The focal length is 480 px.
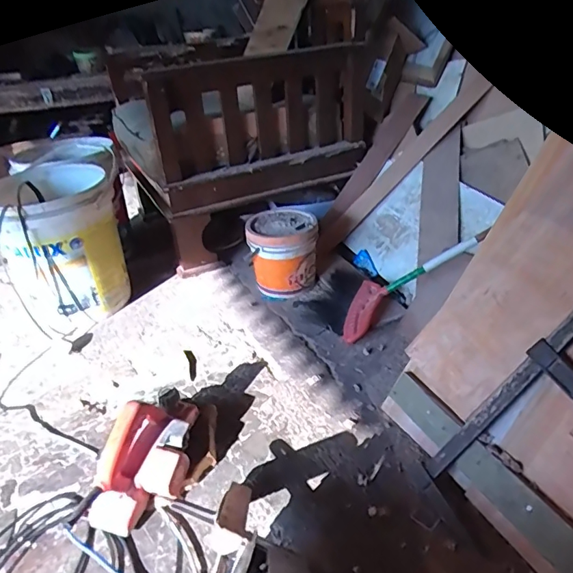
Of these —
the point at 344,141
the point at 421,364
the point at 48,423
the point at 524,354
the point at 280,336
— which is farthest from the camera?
the point at 344,141

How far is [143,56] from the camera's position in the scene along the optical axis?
1.69 metres

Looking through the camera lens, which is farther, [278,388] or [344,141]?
[344,141]

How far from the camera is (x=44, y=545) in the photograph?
800 mm

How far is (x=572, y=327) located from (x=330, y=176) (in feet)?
3.33

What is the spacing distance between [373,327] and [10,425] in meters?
0.85

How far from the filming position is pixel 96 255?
4.251 ft

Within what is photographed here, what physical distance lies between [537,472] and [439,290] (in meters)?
0.53

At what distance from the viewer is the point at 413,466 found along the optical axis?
877 mm

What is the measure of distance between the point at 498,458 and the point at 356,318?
52.5 cm

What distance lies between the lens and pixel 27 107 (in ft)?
7.11

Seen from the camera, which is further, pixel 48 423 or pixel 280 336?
pixel 280 336

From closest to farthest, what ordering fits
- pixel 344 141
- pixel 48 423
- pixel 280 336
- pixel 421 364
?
pixel 421 364 < pixel 48 423 < pixel 280 336 < pixel 344 141

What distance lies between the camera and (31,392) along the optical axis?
1137mm

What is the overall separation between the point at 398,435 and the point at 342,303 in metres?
0.44

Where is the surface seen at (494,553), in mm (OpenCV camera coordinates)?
(315, 406, 735)

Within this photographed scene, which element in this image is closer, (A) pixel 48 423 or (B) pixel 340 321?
(A) pixel 48 423

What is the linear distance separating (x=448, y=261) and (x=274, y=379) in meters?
0.52

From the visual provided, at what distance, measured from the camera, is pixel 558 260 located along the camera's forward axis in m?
0.78

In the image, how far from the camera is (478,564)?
722 mm

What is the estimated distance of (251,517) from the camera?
0.82m

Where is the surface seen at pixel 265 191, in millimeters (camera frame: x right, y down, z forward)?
(-67, -305, 1548)

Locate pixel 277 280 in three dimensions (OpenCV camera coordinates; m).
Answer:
(-0.026, -0.018, 1.365)
